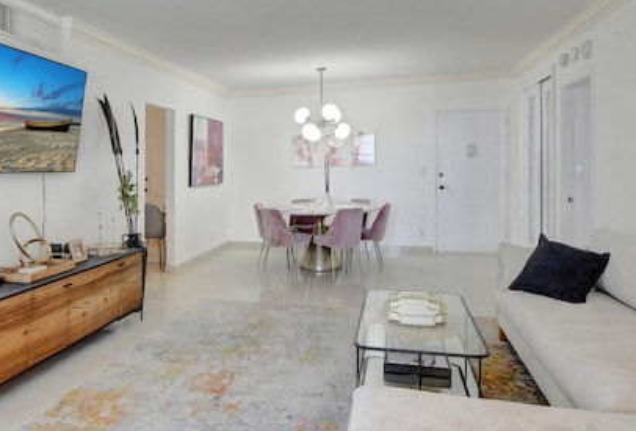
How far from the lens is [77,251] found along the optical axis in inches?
129

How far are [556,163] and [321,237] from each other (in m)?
2.49

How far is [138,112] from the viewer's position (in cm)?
464

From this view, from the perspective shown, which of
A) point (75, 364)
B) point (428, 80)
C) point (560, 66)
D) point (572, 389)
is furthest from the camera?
point (428, 80)

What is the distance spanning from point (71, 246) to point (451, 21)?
357cm

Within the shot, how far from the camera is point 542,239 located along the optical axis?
141 inches

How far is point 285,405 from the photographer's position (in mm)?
2600

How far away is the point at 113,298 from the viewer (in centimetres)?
348

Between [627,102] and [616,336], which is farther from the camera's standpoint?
[627,102]

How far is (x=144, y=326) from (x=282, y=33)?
2.79 meters

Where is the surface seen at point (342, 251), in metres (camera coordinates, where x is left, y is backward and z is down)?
(-0.27, -6.18, 0.43)

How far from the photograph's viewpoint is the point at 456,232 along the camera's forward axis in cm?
708

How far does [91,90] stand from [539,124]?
16.1ft

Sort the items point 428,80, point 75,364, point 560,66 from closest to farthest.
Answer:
point 75,364 → point 560,66 → point 428,80

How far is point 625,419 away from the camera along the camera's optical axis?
5.64ft

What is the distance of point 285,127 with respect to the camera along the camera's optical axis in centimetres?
727

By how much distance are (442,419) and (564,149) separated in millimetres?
4093

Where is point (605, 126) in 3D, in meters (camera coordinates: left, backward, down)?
(-2.15, -3.97, -0.70)

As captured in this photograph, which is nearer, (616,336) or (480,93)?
(616,336)

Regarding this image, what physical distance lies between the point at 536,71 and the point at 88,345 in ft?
18.0

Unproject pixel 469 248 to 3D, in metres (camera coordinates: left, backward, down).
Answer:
(-2.03, -7.07, 0.42)

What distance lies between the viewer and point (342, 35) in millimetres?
4375

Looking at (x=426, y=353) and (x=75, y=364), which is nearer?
(x=426, y=353)
